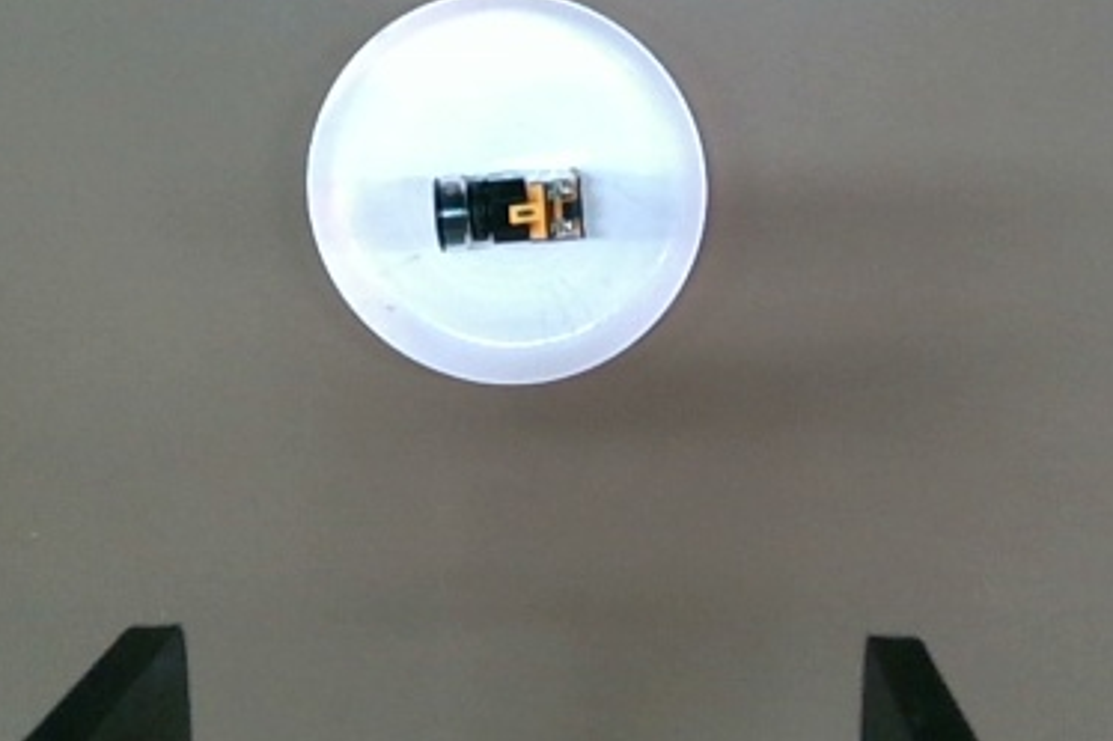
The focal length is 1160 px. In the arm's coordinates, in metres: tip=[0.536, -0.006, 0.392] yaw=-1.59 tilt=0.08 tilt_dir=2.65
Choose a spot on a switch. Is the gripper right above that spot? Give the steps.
Switch: pixel (513, 212)
Going straight down, the gripper lands at: (610, 217)
Offset right in the image ≈ -0.042 m
Offset up in the image ≈ 0.008 m
Image right, in the arm's axes = (cos(yaw), sin(yaw)) = (cos(-1.59), sin(-1.59)) = (-0.019, -1.000)
Image up, in the arm's axes = (-sin(yaw), cos(yaw)) = (1.000, -0.019)
Move = offset right * image right + offset up * image up = -0.042 * (-0.019, -1.000) + 0.008 * (1.000, -0.019) = (0.009, 0.042) m
Goal = tip + move = (0.536, -0.006) + (0.009, 0.042) = (0.545, 0.036) m
Distance to move = sqrt(0.009^2 + 0.042^2) = 0.043 m
Lined up (within 0.02 m)? 0.043 >= 0.02, so no
